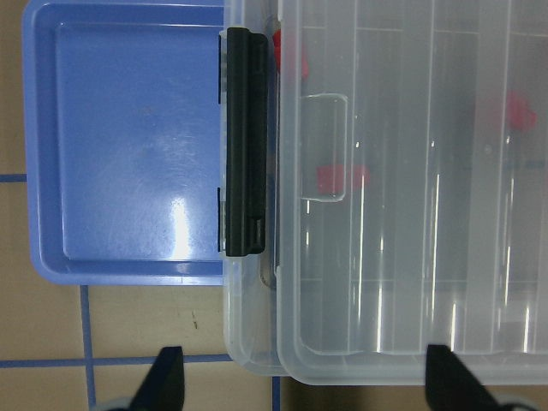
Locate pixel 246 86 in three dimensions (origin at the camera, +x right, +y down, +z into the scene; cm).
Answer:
(-2.4, -9.3, 30.8)

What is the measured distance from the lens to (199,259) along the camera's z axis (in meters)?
0.494

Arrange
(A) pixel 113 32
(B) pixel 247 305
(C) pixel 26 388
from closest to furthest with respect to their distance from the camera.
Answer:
1. (B) pixel 247 305
2. (A) pixel 113 32
3. (C) pixel 26 388

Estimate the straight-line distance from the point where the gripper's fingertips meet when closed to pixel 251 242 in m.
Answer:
0.169

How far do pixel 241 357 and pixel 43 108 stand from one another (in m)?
0.363

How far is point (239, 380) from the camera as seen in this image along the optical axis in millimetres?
510

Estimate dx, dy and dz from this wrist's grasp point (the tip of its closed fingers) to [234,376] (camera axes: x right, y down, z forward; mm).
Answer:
(-68, 162, 349)

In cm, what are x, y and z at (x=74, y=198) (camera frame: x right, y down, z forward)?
(-24.8, -0.8, 48.3)

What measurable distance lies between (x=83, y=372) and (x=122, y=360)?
0.172 feet

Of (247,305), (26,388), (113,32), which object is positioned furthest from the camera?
(26,388)

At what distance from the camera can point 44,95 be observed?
45.7 centimetres

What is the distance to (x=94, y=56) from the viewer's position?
0.469m

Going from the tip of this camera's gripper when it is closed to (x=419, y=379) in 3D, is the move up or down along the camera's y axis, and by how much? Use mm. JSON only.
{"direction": "down", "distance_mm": 83}

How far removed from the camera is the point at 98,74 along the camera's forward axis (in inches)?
18.53

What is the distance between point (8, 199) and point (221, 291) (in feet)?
0.932

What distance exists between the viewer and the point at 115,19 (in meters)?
0.460

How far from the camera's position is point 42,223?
46.3cm

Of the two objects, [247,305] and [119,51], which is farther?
[119,51]

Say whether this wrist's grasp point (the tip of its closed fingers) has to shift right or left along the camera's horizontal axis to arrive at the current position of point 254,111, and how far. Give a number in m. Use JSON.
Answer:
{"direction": "left", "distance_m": 0.030}

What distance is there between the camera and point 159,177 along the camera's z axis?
1.586 ft

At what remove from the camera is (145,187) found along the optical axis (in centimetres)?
48.4

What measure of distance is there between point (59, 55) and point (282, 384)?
1.604ft

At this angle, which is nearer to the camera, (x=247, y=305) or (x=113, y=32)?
(x=247, y=305)

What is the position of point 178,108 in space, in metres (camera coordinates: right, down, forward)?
(-0.119, -0.117, 0.477)

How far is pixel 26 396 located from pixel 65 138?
1.096ft

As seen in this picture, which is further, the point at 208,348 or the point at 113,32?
the point at 208,348

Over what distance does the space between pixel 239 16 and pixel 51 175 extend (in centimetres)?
31.0
